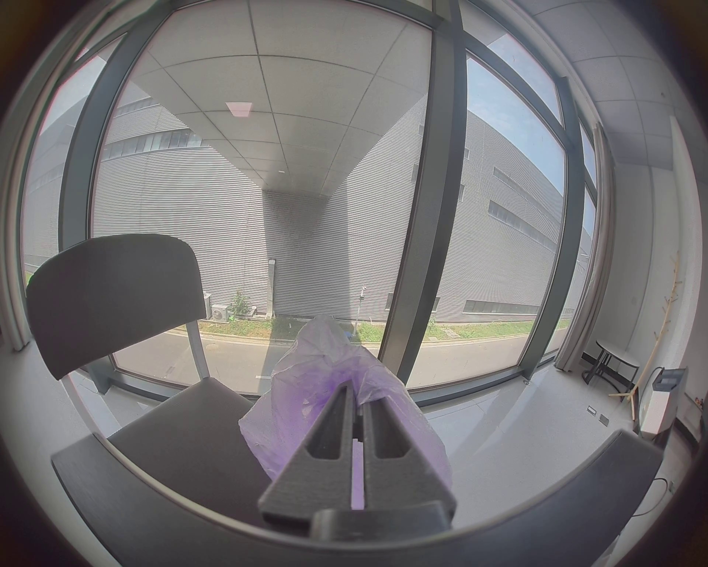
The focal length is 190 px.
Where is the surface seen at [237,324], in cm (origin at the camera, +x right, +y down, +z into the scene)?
(-43.2, 14.9, 63.4)

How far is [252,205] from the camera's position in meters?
0.580

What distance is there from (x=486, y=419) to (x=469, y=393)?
0.216 metres

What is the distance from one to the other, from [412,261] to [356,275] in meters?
0.209

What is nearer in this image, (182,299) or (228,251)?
(182,299)

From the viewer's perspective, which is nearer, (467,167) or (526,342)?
(467,167)

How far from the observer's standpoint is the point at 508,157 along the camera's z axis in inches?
26.46

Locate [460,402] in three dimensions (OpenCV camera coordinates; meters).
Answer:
(0.660, 0.734, 0.980)

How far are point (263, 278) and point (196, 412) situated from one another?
443 mm

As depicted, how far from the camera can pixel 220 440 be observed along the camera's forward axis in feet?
0.872

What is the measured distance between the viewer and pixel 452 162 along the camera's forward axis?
512 mm

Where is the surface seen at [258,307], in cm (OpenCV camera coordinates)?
(-34.2, 8.3, 63.8)

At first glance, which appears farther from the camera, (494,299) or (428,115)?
(494,299)

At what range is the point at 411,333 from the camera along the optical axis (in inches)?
25.57

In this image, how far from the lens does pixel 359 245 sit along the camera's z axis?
0.672 m

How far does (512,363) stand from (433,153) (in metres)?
1.688

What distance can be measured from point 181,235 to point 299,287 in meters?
0.472

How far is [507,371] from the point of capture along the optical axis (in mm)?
1206

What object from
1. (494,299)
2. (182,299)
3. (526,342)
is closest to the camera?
(182,299)

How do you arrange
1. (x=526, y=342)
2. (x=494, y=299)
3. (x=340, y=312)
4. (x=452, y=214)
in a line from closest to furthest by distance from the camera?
(x=452, y=214), (x=340, y=312), (x=494, y=299), (x=526, y=342)

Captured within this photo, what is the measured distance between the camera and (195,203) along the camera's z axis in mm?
530

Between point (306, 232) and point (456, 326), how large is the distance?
83.7 cm

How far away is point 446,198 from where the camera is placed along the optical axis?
0.540 m
